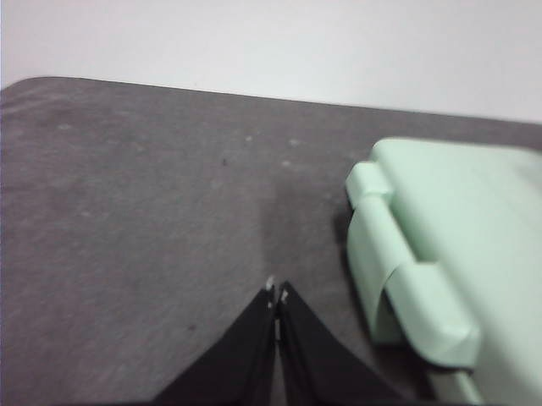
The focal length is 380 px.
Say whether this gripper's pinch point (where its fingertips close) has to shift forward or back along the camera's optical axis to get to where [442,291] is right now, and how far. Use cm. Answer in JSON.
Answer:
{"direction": "forward", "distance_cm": 7.1}

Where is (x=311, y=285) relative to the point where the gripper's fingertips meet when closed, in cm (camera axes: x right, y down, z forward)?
(2.5, 3.4, 17.6)

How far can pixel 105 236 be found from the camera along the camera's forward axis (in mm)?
322

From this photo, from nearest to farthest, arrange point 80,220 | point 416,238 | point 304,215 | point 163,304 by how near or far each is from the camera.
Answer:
1. point 416,238
2. point 163,304
3. point 80,220
4. point 304,215

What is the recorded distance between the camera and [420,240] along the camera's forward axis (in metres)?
0.232

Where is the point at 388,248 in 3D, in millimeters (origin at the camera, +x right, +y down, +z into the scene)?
(67, 27, 231)

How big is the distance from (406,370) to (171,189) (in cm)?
27.1

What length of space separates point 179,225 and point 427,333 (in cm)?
23.2

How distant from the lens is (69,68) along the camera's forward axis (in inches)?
25.87

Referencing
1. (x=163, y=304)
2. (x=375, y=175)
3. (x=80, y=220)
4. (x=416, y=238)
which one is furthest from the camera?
(x=80, y=220)

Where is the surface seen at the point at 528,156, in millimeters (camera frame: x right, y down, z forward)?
(219, -41, 338)

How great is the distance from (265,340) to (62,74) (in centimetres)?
72.2

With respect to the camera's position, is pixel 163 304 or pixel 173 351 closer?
pixel 173 351

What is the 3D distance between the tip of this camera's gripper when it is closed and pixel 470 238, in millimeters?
147

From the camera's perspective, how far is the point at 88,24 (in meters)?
0.622

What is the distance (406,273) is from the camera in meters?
0.208

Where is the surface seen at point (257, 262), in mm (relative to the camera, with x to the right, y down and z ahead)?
(-17, 49, 315)

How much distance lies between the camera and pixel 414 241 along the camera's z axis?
0.779 feet

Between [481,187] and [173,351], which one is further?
[481,187]

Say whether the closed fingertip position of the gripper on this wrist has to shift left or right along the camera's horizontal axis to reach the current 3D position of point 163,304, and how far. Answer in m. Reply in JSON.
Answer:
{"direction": "left", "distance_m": 0.080}

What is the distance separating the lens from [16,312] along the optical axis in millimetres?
250

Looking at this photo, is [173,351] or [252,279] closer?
[173,351]

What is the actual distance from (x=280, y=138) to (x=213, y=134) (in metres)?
0.093

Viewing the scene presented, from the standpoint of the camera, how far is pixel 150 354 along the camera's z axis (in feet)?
0.769

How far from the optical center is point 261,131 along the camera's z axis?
1.831 feet

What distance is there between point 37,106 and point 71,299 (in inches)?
15.56

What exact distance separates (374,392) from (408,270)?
0.499 ft
